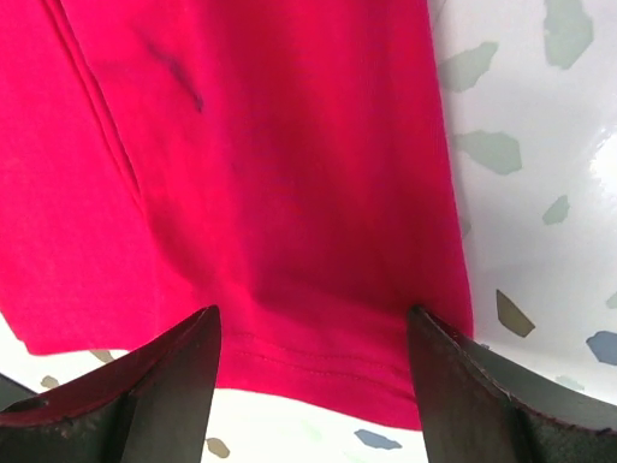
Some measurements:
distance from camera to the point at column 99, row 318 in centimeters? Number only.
20.5
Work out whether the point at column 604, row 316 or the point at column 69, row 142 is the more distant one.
point at column 69, row 142
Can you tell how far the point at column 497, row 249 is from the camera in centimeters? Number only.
12.7
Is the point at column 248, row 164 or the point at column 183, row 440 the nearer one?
point at column 183, row 440
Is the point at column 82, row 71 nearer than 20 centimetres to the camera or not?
yes
